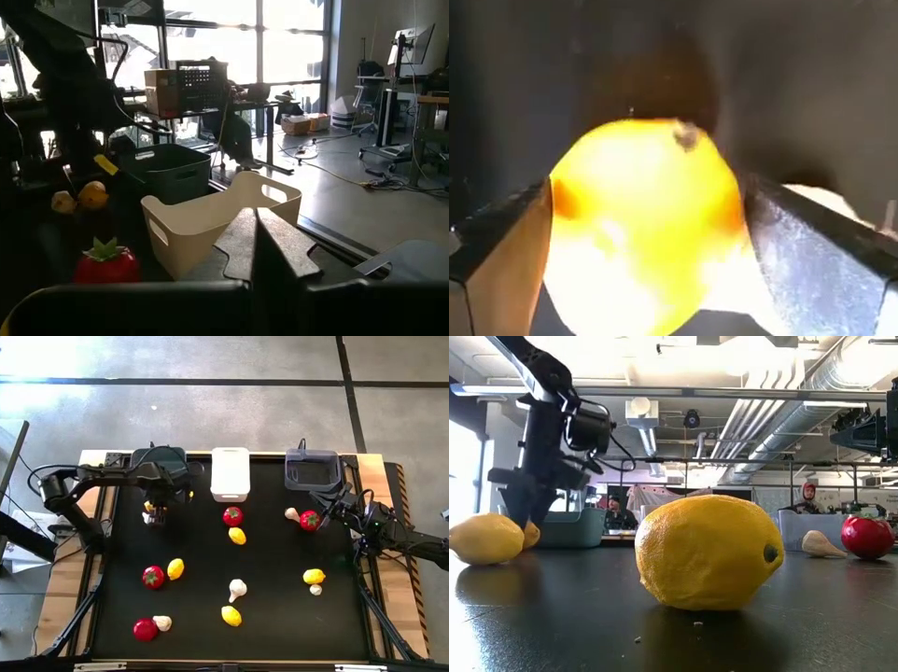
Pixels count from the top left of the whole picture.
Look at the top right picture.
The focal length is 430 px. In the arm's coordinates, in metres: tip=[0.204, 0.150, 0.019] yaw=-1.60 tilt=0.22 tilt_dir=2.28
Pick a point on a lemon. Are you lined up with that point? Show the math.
Lemon: at (646, 228)
Spot straight below the gripper: (654, 199)
Gap right in the picture ≈ 0.000 m
Gap up in the picture ≈ 0.004 m
Picture right, in the arm's axes = (cos(yaw), sin(yaw)) = (cos(-1.60), sin(-1.60)) = (-0.029, -1.000)
Picture up, in the arm's axes = (-sin(yaw), cos(yaw)) = (1.000, -0.029)
Move = gap right × picture right + gap up × picture up = 0.000 × (-0.029, -1.000) + 0.004 × (1.000, -0.029) = (0.004, 0.000) m
New position = tip + move = (0.204, 0.150) + (0.004, 0.000) = (0.208, 0.150) m
Distance to move = √(0.004² + 0.000²) = 0.004 m
Lined up (within 0.02 m)? 0.004 < 0.02, so yes
